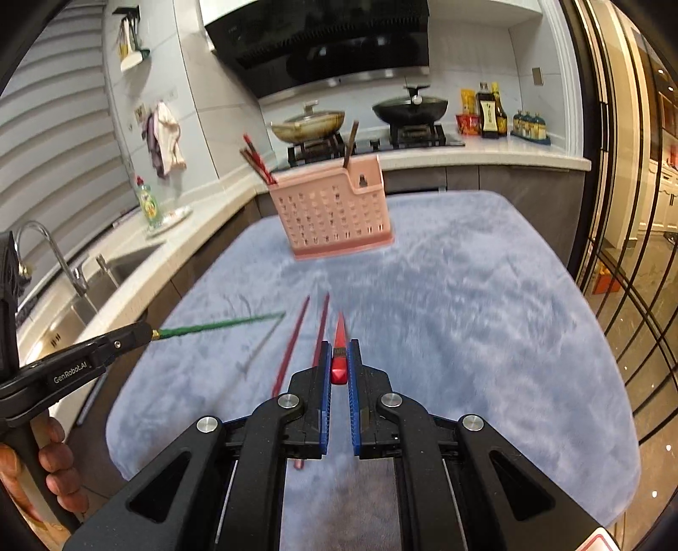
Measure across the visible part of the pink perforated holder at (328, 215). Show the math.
Actual span ≈ 18.0 cm
Edge pixels: (280, 218), (385, 197)
Span in the image = √((385 - 280)² + (218 - 197)²) = 107 px
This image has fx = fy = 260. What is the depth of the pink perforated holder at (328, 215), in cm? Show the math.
Depth = focal length × actual span / span in the image = 260 × 18.0 / 107 = 43.7 cm
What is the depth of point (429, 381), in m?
0.231
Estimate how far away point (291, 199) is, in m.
0.415
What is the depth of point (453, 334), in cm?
26.6
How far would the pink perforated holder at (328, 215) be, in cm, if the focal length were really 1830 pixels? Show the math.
Depth = focal length × actual span / span in the image = 1830 × 18.0 / 107 = 307.9 cm
